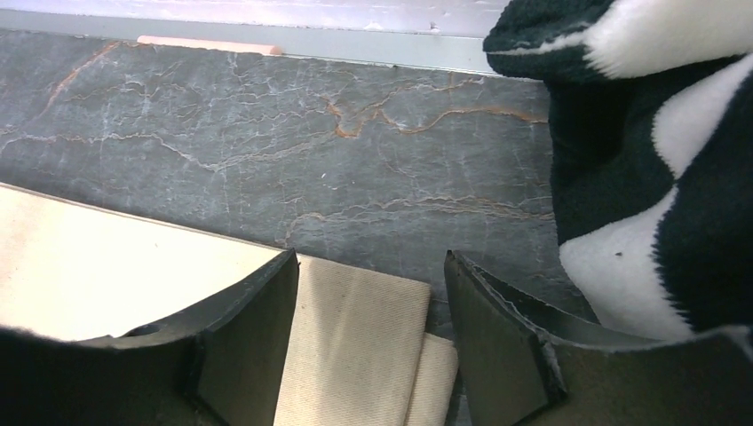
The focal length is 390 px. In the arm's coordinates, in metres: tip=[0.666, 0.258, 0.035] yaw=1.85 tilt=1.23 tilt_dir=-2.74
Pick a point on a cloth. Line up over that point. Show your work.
Cloth: at (361, 350)
Going straight down, the gripper lands at: (382, 265)
Error right in the image ≈ -0.009 m
Error up in the image ≈ -0.035 m
Image right, in the arm's axes = (cos(yaw), sin(yaw)) = (cos(1.85), sin(1.85)) = (-0.276, 0.961)
Image up, in the arm's axes = (-sin(yaw), cos(yaw)) = (-0.961, -0.276)
Move = error right × image right + error up × image up = -0.009 × (-0.276, 0.961) + (-0.035) × (-0.961, -0.276) = (0.036, 0.001) m
New position = tip + move = (0.666, 0.258) + (0.036, 0.001) = (0.702, 0.259) m
Length of the move = √(0.036² + 0.001²) = 0.036 m
Lined up before moving (within 0.02 m)? 0.036 ≥ 0.02, so no
